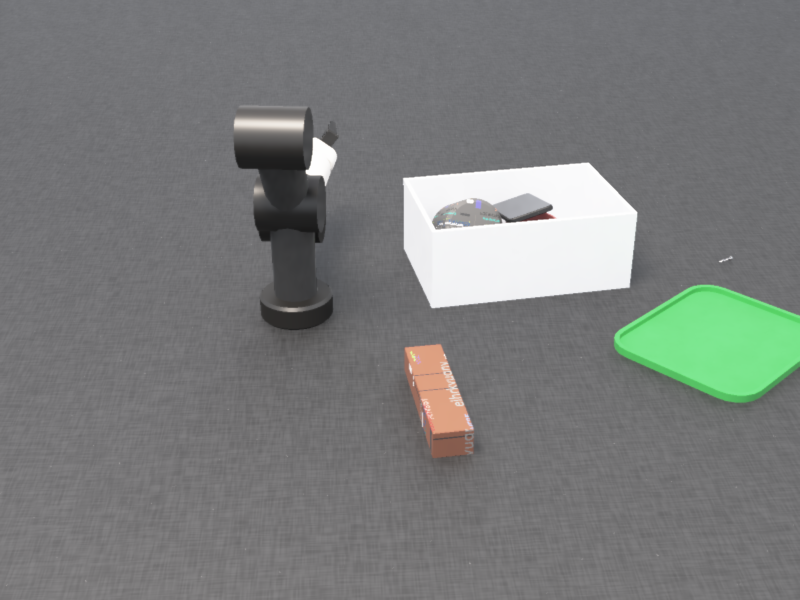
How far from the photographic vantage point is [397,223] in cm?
179.5

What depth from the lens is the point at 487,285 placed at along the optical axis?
5.045ft

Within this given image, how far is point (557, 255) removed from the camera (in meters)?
1.537

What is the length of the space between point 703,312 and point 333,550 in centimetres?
69.4

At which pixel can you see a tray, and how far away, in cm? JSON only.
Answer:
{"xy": [716, 342], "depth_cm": 144.0}

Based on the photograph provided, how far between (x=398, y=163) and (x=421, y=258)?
0.501 meters

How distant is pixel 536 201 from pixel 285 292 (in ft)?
1.312

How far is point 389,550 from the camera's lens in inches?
42.94

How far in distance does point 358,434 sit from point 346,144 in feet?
3.222

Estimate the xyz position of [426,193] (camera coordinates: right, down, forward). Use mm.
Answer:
(41, -166, 1666)

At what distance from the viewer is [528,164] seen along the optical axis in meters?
2.026

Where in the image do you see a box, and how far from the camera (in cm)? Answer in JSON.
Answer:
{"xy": [438, 402], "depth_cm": 126.2}

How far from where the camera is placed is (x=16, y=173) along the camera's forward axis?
2007mm

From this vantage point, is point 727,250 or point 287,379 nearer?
point 287,379

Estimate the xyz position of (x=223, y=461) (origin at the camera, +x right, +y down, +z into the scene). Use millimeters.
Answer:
(-202, 185, 1224)

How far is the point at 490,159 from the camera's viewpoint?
2050 millimetres

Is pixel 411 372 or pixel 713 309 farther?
pixel 713 309

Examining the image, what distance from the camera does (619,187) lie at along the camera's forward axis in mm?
1923

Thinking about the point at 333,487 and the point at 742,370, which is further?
the point at 742,370
